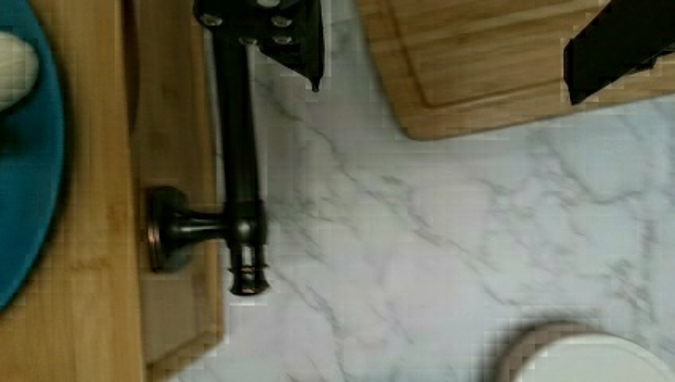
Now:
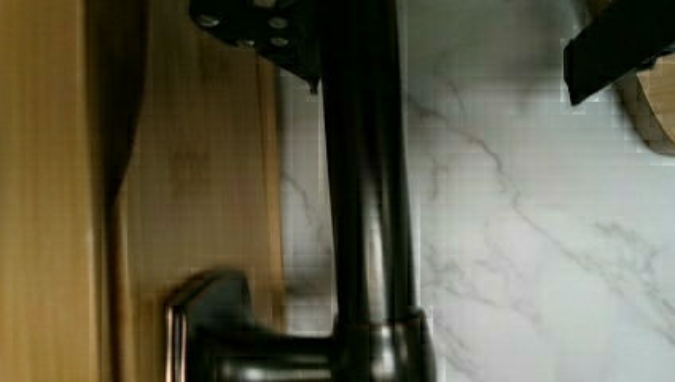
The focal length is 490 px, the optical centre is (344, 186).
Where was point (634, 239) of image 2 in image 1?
[401, 183]
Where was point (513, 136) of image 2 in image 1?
[340, 130]
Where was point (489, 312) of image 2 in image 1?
[329, 226]
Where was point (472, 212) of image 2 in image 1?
[319, 172]
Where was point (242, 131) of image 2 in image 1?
[190, 125]
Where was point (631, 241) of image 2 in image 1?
[399, 184]
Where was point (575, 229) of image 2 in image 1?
[372, 179]
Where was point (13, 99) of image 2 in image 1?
[99, 103]
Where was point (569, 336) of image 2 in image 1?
[369, 236]
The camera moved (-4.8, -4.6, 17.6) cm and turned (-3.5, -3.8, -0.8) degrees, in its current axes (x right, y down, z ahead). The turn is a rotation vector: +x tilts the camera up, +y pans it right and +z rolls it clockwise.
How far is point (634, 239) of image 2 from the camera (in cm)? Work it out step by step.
In image 1: (401, 183)
Lens distortion: small
With the camera's turn undone = (401, 183) rotated by (3.5, 3.8, 0.8) degrees = (435, 154)
Shift in x = 435 − 634 = -199 px
Pixels from centre = 435 − 344 = 91 px
Depth = (focal length × move right − pixels from centre × move ahead) ÷ shift = (490 × (-4.8) − 91 × 17.6) ÷ (-199) = (-2352 − 1601.6) ÷ (-199) = -3953.6 ÷ (-199) = 19.9 cm
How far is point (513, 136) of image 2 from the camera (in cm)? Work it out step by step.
In image 1: (340, 130)
Lens distortion: small
With the camera's turn undone = (340, 130) rotated by (3.5, 3.8, 0.8) degrees = (374, 99)
Shift in x = 374 − 513 = -139 px
Pixels from centre = 374 − 344 = 30 px
Depth = (focal length × move right − pixels from centre × move ahead) ÷ shift = (490 × (-4.8) − 30 × 17.6) ÷ (-139) = (-2352 − 528) ÷ (-139) = -2880 ÷ (-139) = 20.7 cm
